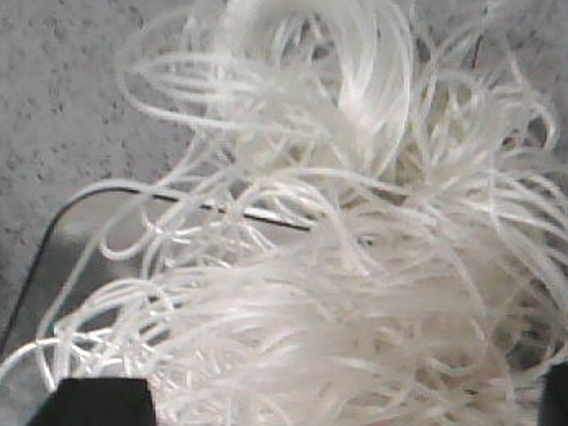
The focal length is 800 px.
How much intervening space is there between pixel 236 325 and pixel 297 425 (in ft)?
0.108

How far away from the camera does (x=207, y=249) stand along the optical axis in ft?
0.879

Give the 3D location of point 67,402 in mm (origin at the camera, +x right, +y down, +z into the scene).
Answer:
(-26, 23, 101)

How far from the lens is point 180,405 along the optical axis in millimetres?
220

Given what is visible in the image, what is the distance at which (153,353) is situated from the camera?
9.00 inches

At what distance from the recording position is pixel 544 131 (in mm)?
316

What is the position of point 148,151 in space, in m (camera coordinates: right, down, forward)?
(-0.054, -0.024, 0.322)

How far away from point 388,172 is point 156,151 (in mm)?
96

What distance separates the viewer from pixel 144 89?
334 mm

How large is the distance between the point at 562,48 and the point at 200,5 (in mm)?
154

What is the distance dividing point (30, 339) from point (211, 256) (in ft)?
0.202

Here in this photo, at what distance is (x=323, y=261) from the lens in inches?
9.65

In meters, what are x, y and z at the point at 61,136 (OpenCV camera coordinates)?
(-0.088, -0.030, 0.327)

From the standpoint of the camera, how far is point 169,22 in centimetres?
34.7

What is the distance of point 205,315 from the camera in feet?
0.763

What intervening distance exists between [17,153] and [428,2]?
7.08 inches

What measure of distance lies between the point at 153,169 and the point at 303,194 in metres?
0.078

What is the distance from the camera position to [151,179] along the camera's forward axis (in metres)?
0.317
